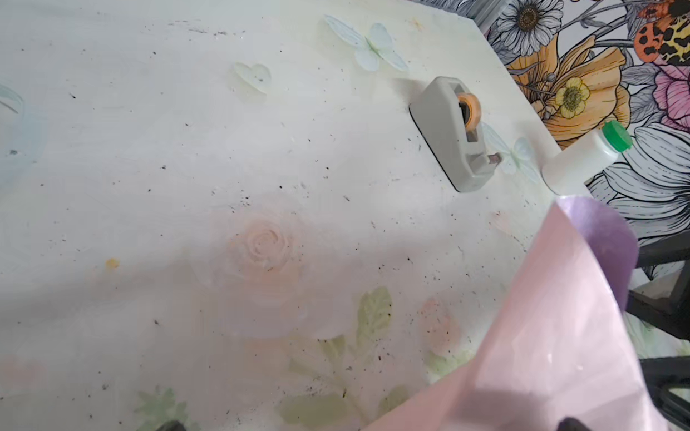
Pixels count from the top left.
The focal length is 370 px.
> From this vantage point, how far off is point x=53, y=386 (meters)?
0.18 meters
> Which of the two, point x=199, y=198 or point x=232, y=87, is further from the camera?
Point x=232, y=87
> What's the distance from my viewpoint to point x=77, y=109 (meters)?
0.25 meters
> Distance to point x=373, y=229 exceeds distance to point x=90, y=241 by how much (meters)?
0.10 meters
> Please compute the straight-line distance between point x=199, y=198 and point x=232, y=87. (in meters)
0.11 meters
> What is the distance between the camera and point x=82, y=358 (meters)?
0.19 meters
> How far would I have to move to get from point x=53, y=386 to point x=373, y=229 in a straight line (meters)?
0.22 meters
